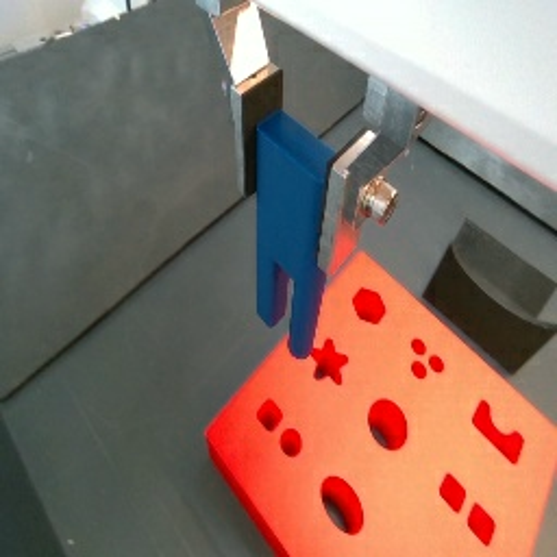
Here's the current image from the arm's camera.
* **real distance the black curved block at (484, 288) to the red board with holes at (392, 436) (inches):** 9
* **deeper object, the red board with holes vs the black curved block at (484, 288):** black curved block
